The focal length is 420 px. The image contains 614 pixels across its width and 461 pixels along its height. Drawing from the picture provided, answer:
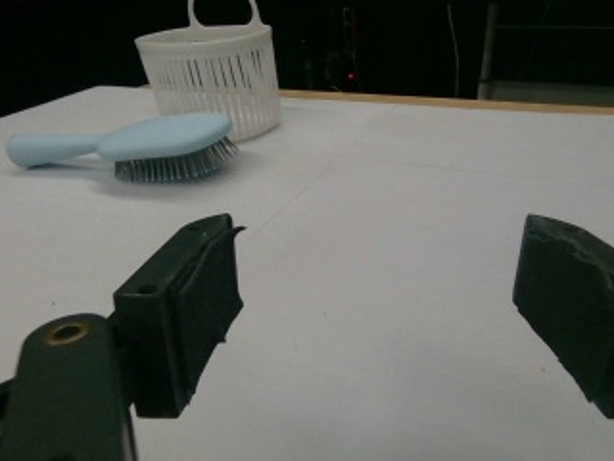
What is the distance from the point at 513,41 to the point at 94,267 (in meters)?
1.611

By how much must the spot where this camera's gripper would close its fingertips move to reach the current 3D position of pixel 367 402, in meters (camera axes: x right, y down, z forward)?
(0.005, 0.060, 0.049)

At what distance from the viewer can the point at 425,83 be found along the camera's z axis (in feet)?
5.614

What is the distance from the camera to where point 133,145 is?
33.2 cm

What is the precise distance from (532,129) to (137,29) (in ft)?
4.720

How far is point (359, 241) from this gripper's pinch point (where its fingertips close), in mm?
140

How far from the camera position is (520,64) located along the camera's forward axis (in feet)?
4.766

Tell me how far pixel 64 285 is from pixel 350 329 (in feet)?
0.554

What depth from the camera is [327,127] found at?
0.422 m

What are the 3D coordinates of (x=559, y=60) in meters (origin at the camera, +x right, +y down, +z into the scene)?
(0.887, -0.597, 1.383)

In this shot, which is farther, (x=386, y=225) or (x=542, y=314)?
(x=386, y=225)

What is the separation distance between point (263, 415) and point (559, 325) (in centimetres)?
11.8

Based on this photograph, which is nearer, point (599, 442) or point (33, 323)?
point (599, 442)

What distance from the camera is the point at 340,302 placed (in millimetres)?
208

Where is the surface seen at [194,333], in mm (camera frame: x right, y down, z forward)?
(-20, 18, 76)

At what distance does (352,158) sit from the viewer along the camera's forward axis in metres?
0.352

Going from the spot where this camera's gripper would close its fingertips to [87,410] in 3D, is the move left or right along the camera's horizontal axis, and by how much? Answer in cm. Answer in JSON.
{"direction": "left", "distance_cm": 4.4}

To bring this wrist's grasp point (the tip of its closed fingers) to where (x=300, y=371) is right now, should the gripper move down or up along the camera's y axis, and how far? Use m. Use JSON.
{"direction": "down", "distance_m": 0.053}

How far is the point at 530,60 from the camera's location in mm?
1432

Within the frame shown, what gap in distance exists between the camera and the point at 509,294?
0.196 meters

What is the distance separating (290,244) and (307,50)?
185.6 centimetres

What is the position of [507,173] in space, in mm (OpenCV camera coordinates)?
(150, -42, 298)

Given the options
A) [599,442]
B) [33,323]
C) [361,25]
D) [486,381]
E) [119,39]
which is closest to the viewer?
[599,442]

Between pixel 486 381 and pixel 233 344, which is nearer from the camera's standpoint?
pixel 486 381

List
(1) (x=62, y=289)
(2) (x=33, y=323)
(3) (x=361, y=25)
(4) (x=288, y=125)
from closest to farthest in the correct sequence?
(2) (x=33, y=323) < (1) (x=62, y=289) < (4) (x=288, y=125) < (3) (x=361, y=25)

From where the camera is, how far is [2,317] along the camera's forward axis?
0.233 metres

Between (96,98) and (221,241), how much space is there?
2.090 ft
